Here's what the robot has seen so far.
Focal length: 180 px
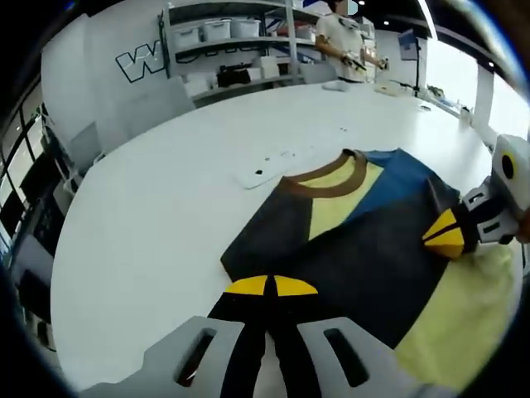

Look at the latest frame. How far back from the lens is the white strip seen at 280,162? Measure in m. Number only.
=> 0.25
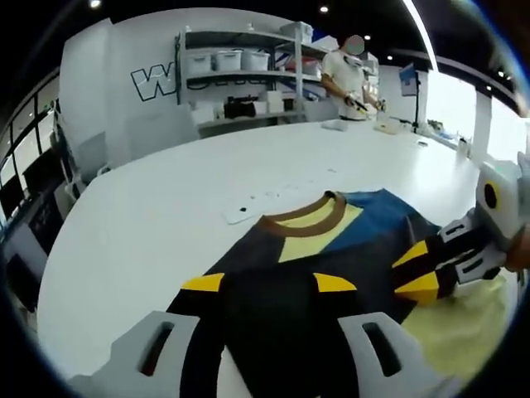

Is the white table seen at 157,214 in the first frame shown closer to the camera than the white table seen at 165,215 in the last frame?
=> Yes
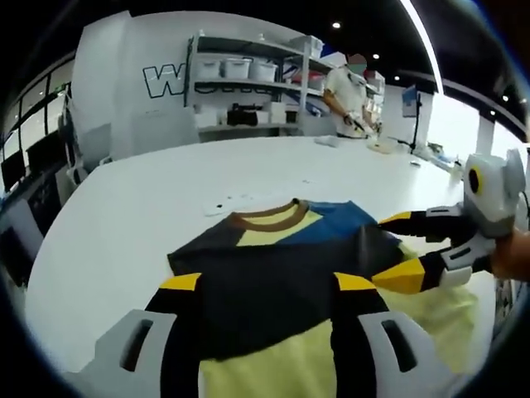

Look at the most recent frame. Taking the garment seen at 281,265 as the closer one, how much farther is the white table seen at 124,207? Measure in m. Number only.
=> 0.08
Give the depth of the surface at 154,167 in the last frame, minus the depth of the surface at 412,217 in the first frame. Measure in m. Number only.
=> 0.34
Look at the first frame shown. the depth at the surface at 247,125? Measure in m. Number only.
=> 0.39
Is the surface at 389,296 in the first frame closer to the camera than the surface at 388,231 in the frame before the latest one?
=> Yes
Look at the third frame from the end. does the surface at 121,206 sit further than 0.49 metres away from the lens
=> No
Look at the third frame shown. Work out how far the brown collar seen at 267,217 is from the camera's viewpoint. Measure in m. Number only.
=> 0.29
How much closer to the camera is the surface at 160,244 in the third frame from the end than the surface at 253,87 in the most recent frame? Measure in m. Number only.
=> 2.11
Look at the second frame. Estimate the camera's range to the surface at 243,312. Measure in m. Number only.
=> 0.13
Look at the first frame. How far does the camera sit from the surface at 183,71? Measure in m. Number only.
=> 1.59
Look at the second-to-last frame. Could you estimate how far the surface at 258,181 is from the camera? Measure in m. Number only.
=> 0.34
